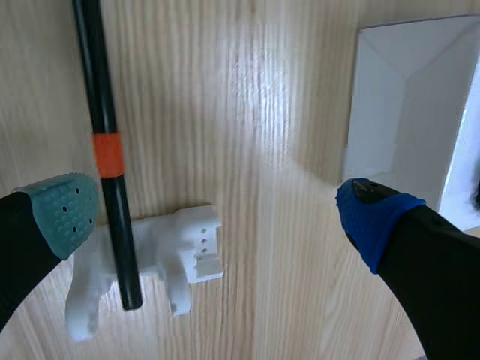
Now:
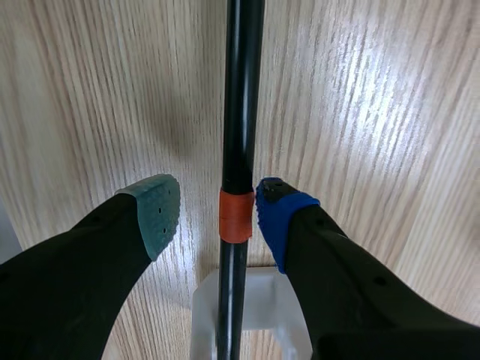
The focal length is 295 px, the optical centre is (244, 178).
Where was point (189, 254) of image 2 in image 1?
hidden
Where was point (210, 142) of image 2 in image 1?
[68, 104]
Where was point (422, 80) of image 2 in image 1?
[233, 45]
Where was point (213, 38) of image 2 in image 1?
[52, 13]
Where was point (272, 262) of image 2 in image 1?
[150, 213]
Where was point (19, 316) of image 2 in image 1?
on the gripper
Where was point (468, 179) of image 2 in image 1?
[291, 123]
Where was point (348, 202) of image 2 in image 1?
[202, 150]
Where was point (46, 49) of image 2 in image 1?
out of view
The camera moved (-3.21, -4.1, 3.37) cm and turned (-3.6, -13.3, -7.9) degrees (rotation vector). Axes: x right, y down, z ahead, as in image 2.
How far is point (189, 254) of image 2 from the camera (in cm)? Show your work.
In image 1: hidden, so can't triangulate
Depth by eye ≈ 15.3 cm
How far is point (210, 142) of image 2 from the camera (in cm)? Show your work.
In image 1: (68, 104)
Lens distortion: small
With the camera's turn undone = (68, 104) rotated by (3.6, 13.3, 7.9) degrees = (160, 75)
Parallax in y = 75 − 142 = -67 px
Pixels from centre = 75 − 178 = -103 px
Depth = (focal length × move down − pixels from centre × move ahead) / parallax = (295 × (-4.1) − (-103) × 3.37) / (-67) = (-1209.5 − (-347.11)) / (-67) = -862.39 / (-67) = 12.9 cm
